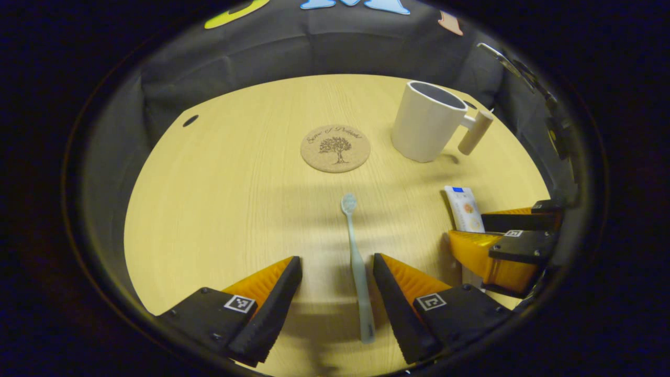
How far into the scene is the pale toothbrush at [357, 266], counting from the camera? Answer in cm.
Somewhere near 15 cm.
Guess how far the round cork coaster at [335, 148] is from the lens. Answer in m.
About 0.23 m.
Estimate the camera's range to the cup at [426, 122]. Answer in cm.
Roughly 16 cm.
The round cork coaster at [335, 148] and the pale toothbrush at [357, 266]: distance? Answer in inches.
About 7 in, straight-line.
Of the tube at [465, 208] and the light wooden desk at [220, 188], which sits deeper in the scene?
The light wooden desk, it's more distant.
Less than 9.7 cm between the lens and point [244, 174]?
No.
